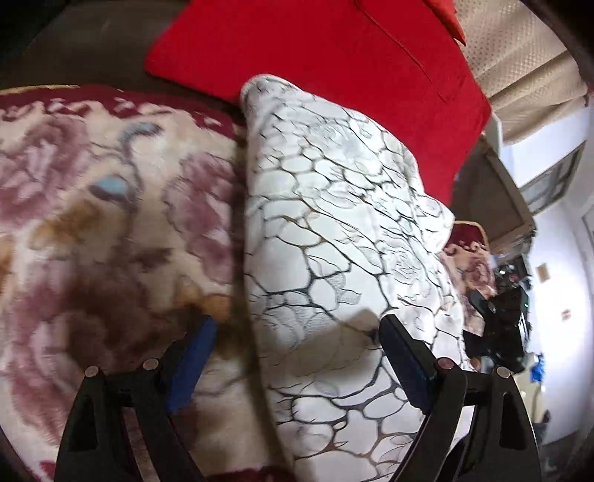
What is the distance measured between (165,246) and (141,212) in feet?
0.100

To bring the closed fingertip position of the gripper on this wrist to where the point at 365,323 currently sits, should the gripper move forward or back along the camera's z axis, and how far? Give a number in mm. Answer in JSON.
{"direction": "back", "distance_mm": 25}

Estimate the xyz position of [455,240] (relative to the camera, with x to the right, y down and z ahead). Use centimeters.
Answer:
(51.1, -4.6, 60.2)

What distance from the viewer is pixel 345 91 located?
330 millimetres

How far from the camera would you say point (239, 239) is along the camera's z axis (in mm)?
166

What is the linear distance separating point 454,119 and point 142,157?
2.411 ft

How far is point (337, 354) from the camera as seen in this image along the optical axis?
101 mm

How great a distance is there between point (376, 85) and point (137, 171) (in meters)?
0.446

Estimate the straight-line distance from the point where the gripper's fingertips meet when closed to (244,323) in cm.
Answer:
3.5

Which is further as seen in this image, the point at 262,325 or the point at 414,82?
the point at 414,82

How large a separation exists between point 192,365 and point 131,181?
0.430 feet

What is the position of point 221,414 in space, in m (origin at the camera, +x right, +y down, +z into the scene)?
(-0.042, 0.090, 0.101)

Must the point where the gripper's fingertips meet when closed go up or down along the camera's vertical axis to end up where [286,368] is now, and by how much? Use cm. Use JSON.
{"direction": "down", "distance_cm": 2.1}

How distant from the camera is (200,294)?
0.130 m

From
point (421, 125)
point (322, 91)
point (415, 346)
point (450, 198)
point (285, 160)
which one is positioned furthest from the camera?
point (450, 198)

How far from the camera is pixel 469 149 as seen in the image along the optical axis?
21.54 inches

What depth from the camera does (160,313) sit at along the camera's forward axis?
109 mm

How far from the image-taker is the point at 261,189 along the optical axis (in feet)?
0.467

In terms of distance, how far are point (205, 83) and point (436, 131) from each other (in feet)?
1.818

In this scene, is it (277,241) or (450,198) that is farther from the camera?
(450,198)

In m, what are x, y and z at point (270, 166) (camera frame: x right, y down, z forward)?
(-0.017, -0.061, 0.148)

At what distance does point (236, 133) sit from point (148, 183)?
131 mm

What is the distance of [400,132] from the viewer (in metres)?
0.419

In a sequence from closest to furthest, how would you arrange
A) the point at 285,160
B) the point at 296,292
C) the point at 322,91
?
1. the point at 296,292
2. the point at 285,160
3. the point at 322,91

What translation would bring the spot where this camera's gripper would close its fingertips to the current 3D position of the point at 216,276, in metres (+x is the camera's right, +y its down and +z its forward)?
(-0.052, -0.021, 0.014)

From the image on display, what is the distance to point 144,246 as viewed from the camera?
0.118m

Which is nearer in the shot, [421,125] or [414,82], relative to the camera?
[414,82]
